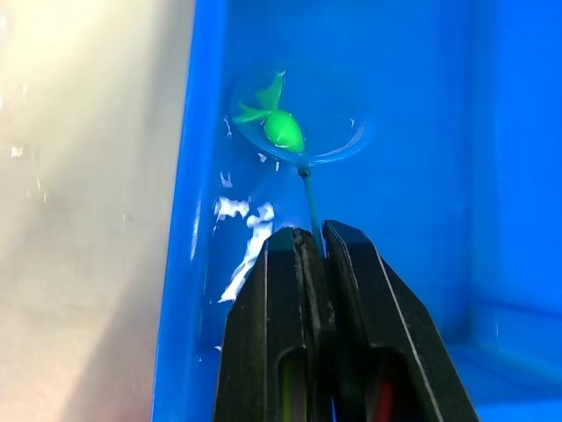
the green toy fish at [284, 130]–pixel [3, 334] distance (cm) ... 14.6
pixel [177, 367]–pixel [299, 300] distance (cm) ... 6.8
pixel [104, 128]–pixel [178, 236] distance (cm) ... 9.1
